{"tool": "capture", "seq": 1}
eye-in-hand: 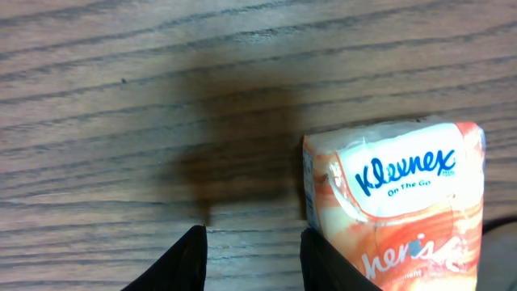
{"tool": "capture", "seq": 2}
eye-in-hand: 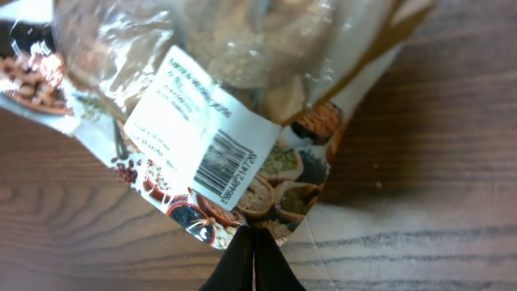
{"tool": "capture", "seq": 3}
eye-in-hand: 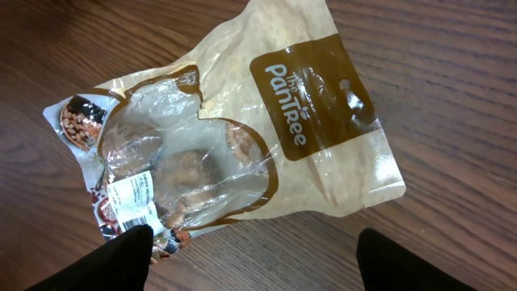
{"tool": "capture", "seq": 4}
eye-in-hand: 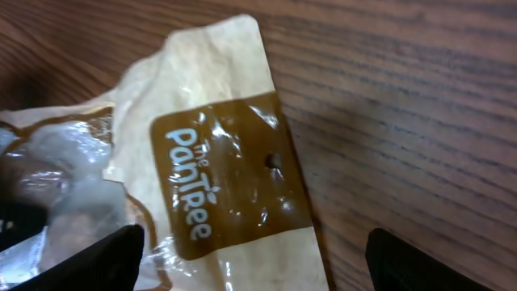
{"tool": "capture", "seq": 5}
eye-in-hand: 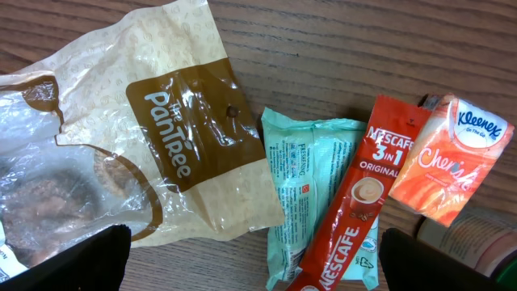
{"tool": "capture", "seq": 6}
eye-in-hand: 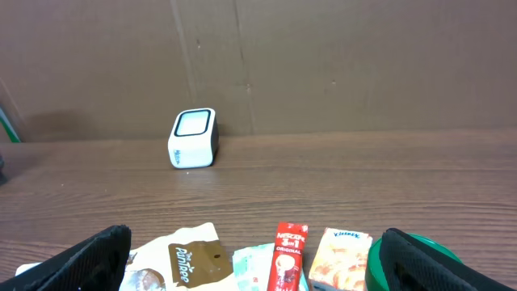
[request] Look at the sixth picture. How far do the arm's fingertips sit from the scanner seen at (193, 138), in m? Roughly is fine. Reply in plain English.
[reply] The gap between the jaw tips and the scanner seen at (193, 138) is about 0.45 metres.
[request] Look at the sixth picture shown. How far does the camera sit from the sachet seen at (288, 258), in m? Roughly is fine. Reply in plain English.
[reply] The z-distance from the camera to the sachet seen at (288, 258) is 0.26 metres.
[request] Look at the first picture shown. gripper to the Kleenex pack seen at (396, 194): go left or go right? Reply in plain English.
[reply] The Kleenex pack seen at (396, 194) is positioned to the gripper's right.
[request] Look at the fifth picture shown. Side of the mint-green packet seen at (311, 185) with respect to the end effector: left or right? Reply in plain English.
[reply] The lateral correction needed for the mint-green packet seen at (311, 185) is to the right.
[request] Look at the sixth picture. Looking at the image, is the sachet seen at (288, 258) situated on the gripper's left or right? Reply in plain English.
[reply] Relative to my fingers, the sachet seen at (288, 258) is on my right.
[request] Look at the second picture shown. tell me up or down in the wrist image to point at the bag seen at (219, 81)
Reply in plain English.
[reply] In my own camera frame, to point at the bag seen at (219, 81) I have to go up.
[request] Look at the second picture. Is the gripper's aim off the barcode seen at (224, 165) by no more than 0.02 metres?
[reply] no
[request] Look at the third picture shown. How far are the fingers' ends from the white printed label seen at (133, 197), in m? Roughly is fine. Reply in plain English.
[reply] The white printed label seen at (133, 197) is located 0.13 metres from the end effector's fingertips.
